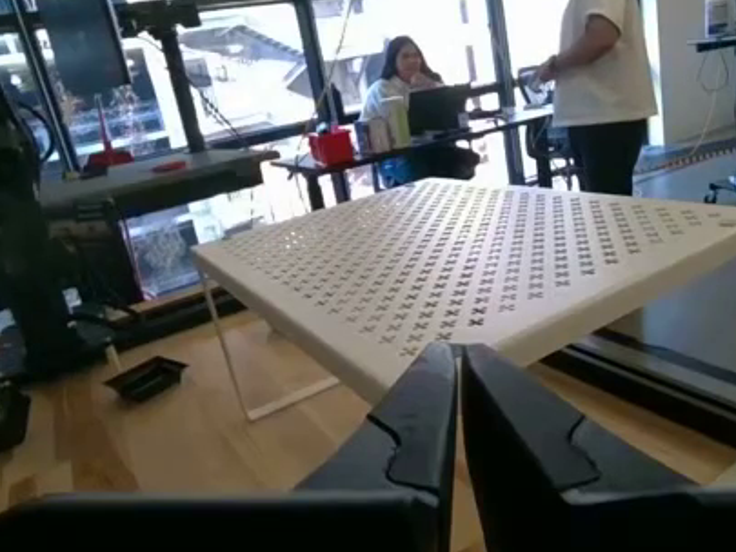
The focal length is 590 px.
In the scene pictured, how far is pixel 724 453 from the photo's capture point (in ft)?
1.162

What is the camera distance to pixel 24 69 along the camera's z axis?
343.0cm

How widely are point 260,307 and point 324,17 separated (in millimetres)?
3961

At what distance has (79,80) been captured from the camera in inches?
53.61

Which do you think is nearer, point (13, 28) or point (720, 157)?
point (13, 28)

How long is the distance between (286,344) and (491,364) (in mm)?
569

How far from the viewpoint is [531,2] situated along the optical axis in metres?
4.411

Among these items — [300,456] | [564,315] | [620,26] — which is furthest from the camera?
[620,26]

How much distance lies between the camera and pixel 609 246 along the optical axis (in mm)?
277

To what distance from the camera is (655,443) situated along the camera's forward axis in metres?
0.373

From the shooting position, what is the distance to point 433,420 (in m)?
0.073

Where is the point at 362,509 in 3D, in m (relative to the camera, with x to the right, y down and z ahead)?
(0.000, 0.014, 0.035)

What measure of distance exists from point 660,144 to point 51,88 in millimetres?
4265

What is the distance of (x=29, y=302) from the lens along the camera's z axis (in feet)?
2.217

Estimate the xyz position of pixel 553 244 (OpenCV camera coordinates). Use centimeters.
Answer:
(9.6, -1.6, 29.7)

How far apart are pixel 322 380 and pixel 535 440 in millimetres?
491

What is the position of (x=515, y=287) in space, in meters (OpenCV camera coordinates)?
(0.064, 0.005, 0.252)

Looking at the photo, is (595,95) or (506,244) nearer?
(506,244)

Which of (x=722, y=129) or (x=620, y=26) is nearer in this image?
(x=620, y=26)

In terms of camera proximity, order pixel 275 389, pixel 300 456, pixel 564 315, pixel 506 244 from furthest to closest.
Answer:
pixel 275 389 > pixel 300 456 > pixel 506 244 > pixel 564 315

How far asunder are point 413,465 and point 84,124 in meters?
3.848

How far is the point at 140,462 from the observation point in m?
0.477

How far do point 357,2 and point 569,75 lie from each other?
2196 mm
